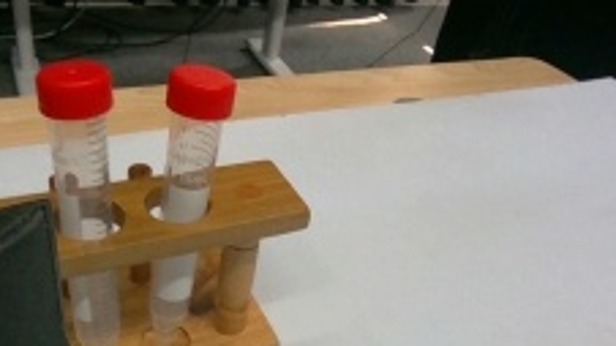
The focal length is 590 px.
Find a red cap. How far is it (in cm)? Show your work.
Location: (72, 83)
Edge pixels: (39, 89), (110, 89)
Span in pixels = 110 - 39 = 71 px
True span: about 1.9 cm
Depth = focal length * true span / span in pixels = 590 * 1.9 / 71 = 15.8 cm
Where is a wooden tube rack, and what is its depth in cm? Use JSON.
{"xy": [230, 344], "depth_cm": 24.9}
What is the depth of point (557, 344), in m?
0.302
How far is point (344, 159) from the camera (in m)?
0.408
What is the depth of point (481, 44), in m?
1.546
